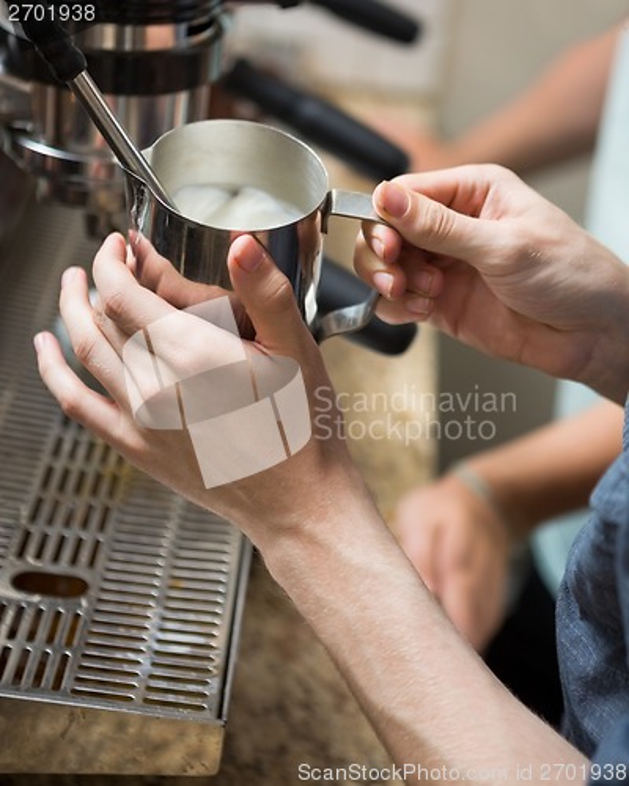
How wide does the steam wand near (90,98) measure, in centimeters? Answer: 1.0 cm
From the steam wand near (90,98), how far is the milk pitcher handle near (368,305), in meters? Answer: 0.172 m
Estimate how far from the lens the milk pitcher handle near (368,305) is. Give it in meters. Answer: 0.848 m
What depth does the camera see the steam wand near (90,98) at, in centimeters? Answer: 77.6 cm
